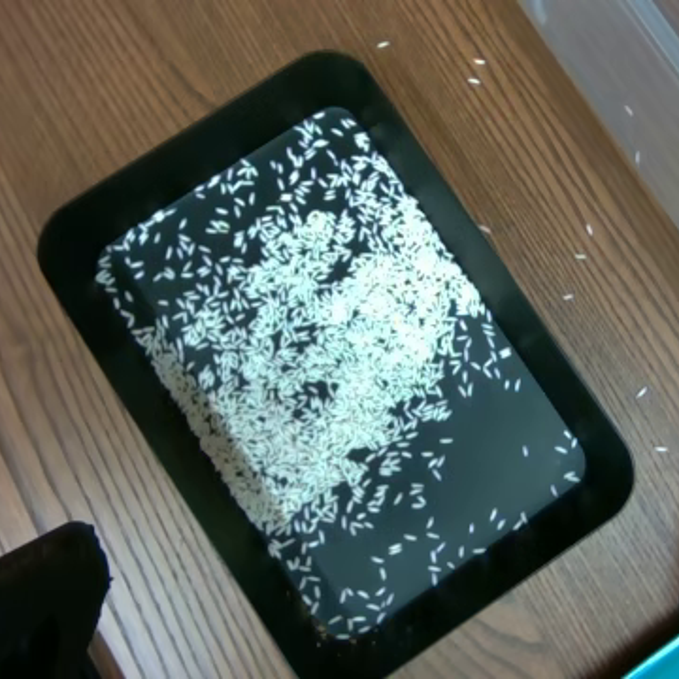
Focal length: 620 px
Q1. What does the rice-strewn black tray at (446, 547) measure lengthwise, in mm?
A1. 276 mm

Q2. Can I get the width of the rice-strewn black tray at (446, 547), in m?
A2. 0.197 m

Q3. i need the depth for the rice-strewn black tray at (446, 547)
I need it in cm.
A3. 31.9 cm

